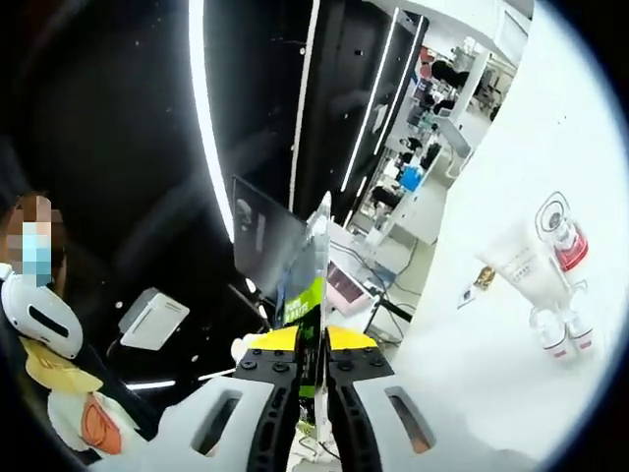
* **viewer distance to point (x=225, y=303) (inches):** 145.1
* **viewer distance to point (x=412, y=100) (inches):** 163.4
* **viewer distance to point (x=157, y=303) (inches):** 74.6
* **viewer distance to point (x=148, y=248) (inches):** 74.7
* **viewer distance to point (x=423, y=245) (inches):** 126.7
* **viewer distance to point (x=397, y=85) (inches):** 169.7
